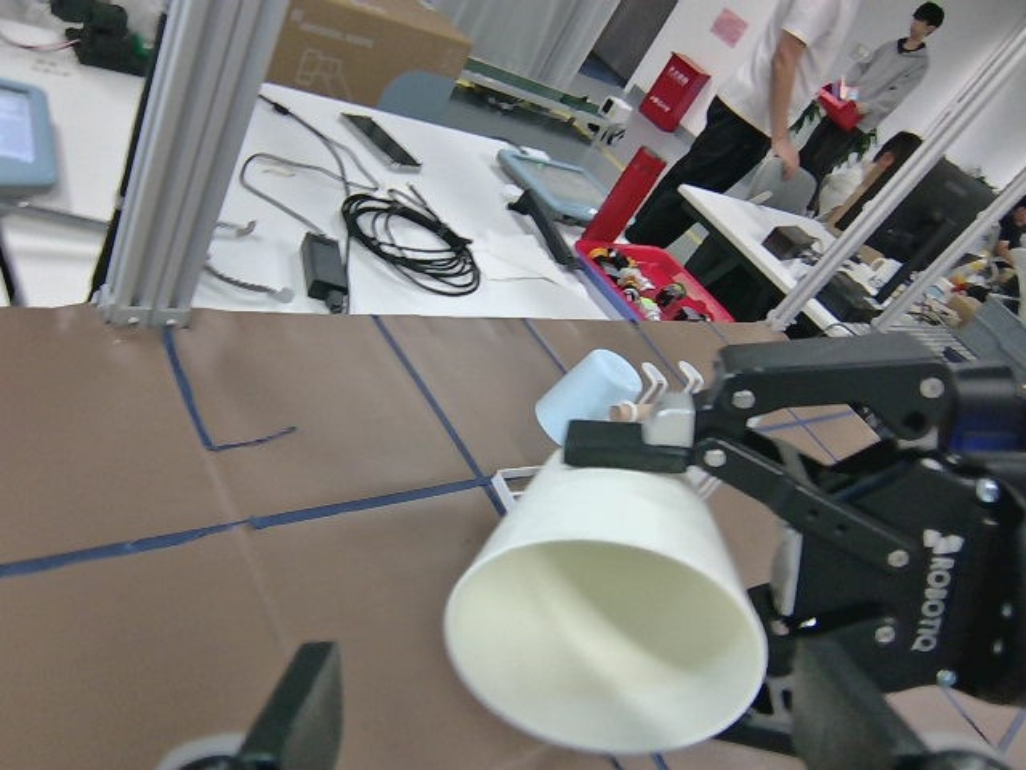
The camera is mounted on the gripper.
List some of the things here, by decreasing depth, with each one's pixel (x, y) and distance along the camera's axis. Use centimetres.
- blue-gray tablet: [569, 191], 159.2 cm
- red box: [658, 265], 156.3 cm
- black smartphone: [385, 146], 132.9 cm
- coiled black cable: [451, 271], 113.6 cm
- black power adapter: [326, 271], 92.4 cm
- blue-gray tablet: [28, 159], 78.2 cm

